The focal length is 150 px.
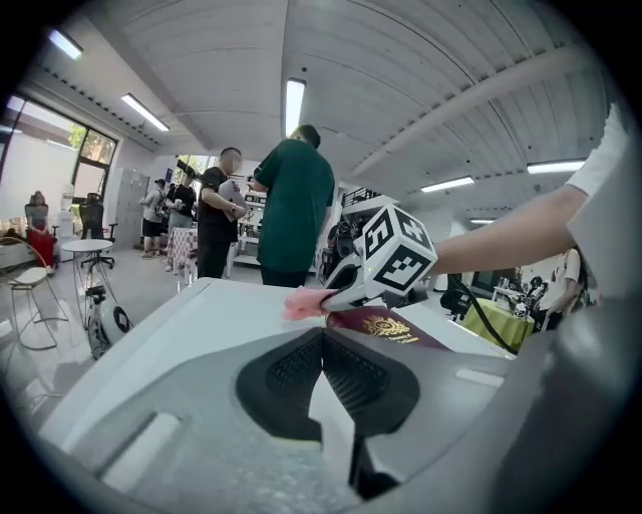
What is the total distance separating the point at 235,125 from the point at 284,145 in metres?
3.105

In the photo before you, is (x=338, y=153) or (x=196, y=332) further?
(x=338, y=153)

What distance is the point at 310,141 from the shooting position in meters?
0.861

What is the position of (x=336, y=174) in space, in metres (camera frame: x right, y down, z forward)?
(0.465, -2.353, 4.135)

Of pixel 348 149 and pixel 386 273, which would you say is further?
pixel 348 149

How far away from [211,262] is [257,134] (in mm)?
3189

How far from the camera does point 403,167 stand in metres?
3.063

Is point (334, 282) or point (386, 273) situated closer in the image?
point (386, 273)

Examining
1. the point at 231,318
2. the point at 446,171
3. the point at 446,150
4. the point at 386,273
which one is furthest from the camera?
the point at 446,171

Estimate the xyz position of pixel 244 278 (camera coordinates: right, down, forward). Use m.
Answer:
(-1.522, 0.488, 2.811)

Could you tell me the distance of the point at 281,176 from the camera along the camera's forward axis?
764 millimetres

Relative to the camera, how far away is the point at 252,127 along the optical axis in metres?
2.468

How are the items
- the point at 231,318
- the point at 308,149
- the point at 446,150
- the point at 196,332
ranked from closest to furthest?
the point at 196,332 < the point at 231,318 < the point at 308,149 < the point at 446,150

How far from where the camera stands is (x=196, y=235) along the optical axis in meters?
1.833

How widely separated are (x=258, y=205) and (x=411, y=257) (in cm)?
386.9

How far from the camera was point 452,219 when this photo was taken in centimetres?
405.0

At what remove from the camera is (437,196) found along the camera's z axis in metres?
3.937

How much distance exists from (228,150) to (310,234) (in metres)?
1.179

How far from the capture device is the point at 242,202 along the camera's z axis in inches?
49.96

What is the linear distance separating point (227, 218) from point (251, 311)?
1.145 metres

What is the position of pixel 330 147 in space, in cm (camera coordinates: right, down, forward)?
(22.3, -244.2, 302.7)

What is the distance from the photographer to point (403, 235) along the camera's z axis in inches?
5.46

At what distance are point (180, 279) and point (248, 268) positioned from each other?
62.72 inches
